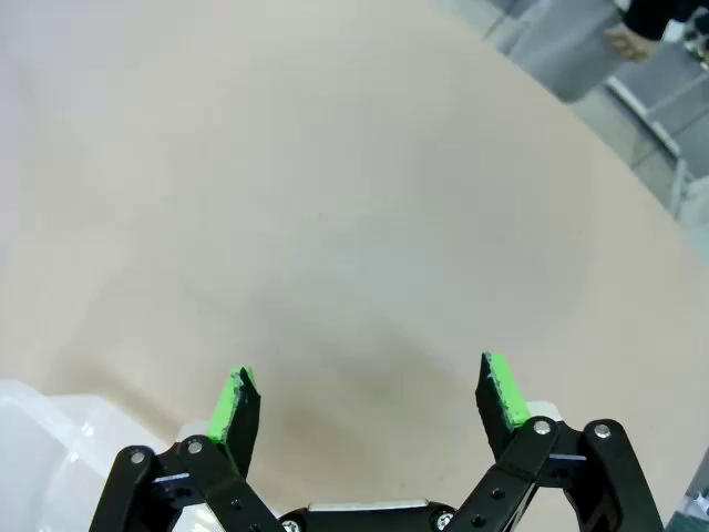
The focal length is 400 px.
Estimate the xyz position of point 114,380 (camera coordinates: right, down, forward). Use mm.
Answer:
(-152, 68, 217)

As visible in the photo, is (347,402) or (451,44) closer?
(347,402)

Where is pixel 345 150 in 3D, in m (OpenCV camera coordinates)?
(-0.007, -0.081, 0.254)

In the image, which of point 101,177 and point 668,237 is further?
point 668,237

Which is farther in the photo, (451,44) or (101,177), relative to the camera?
(451,44)

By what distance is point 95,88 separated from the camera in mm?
236

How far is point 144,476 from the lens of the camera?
0.081 m

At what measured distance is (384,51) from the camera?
0.269 metres

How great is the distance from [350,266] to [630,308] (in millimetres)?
230

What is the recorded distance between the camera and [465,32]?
28.2 centimetres

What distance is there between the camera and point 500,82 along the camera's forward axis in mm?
280

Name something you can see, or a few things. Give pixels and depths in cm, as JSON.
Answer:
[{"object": "basket", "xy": [44, 438], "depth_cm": 20.4}]

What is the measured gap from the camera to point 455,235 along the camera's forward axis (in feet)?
0.843

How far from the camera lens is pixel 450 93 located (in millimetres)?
271

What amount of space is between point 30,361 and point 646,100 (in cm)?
203.5

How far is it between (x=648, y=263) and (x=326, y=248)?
27.1 cm

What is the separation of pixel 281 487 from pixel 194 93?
0.875 ft

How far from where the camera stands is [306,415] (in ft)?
0.759
